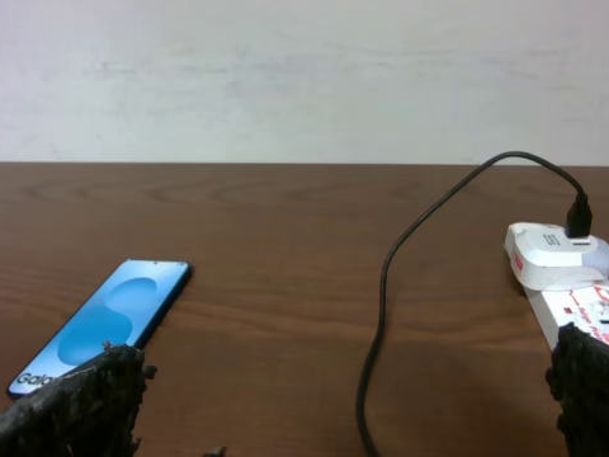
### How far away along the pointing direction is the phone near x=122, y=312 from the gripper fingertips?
21.1 cm

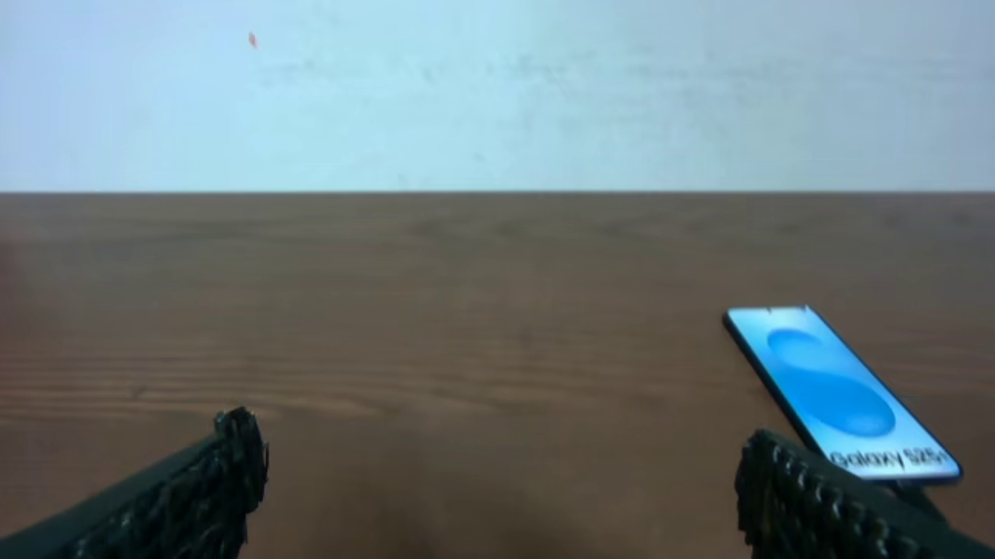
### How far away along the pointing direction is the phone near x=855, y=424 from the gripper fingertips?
16.3 cm

